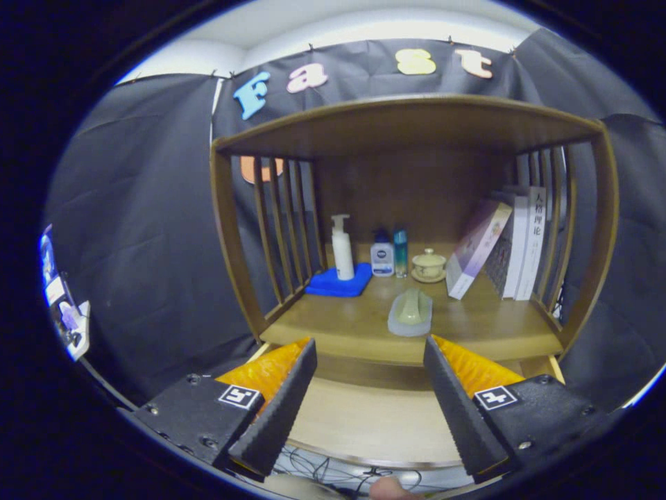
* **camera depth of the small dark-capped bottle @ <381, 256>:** 22.7 inches
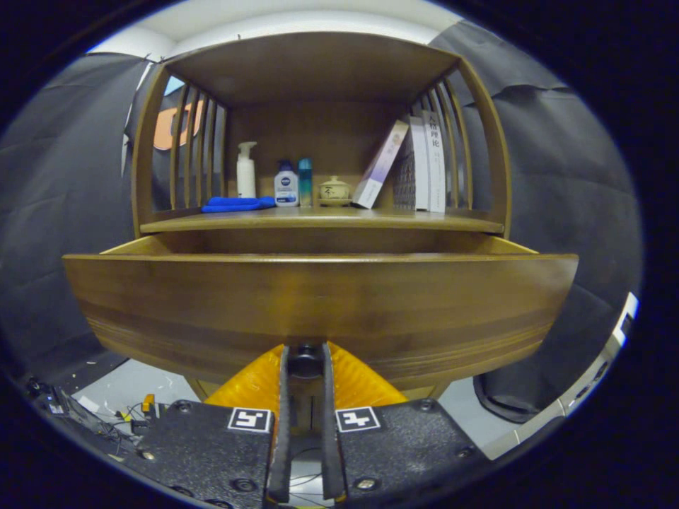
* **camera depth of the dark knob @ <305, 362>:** 4.7 inches
